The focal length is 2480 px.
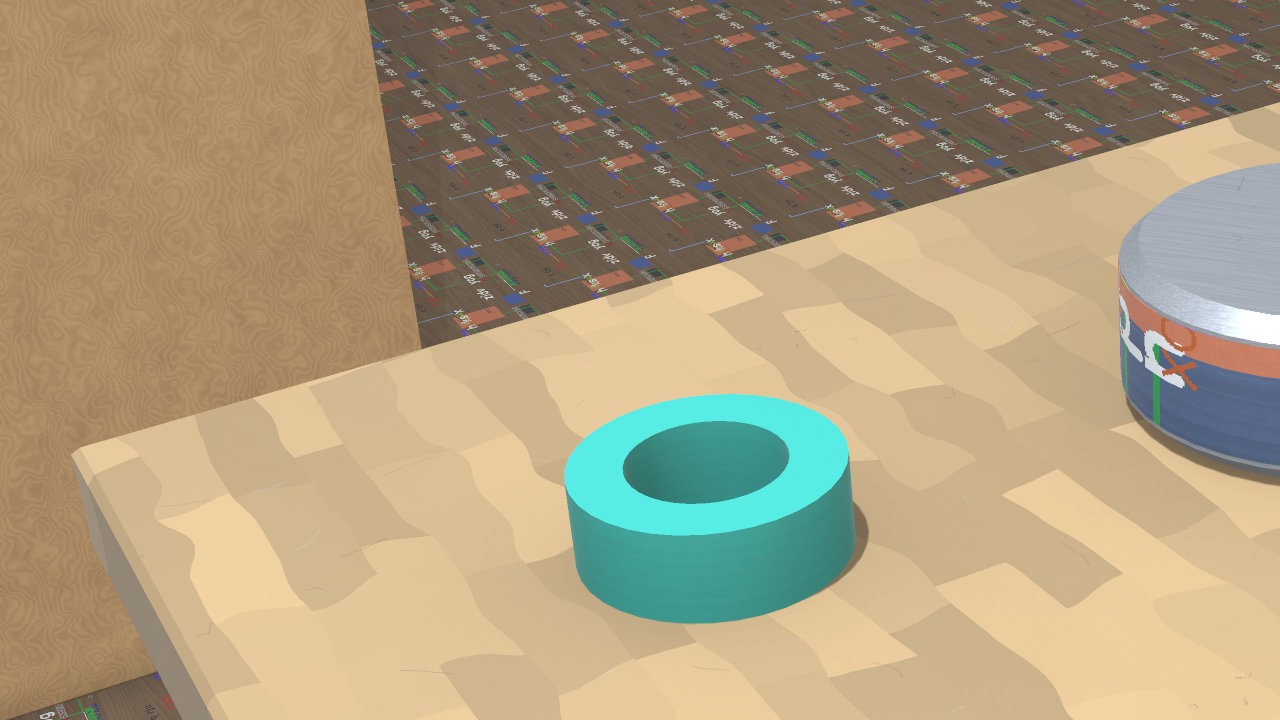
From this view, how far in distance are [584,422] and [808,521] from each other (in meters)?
0.090

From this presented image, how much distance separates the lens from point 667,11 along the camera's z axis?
365.0 cm

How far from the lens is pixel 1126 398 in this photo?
0.517m

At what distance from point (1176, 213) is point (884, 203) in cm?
243.9

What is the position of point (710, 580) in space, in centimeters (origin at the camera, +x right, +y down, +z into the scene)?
(1.3, 4.0, 45.4)

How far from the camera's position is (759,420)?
0.486 meters

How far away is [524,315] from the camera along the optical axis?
9.088ft

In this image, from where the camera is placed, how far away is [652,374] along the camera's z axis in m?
0.550

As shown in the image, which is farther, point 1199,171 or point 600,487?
point 1199,171

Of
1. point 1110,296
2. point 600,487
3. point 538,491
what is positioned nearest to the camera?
point 600,487

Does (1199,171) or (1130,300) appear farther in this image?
(1199,171)

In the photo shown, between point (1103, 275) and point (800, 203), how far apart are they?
2.404 m

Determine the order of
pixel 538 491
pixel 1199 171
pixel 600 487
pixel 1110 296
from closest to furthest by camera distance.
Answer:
pixel 600 487 → pixel 538 491 → pixel 1110 296 → pixel 1199 171

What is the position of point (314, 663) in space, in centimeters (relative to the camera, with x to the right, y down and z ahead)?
(-6.0, 5.6, 46.0)

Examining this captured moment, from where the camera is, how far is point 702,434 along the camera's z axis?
48.9cm

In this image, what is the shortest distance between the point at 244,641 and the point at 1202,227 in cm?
20.9

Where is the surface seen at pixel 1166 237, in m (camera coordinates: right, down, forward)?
(0.107, -0.025, 0.503)

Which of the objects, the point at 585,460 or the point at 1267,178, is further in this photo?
the point at 1267,178

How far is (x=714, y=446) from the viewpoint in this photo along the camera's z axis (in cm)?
49.0

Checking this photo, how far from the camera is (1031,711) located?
16.64 inches

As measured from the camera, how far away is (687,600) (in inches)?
17.96

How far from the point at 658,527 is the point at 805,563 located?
29 millimetres

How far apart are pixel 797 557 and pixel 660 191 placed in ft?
8.531
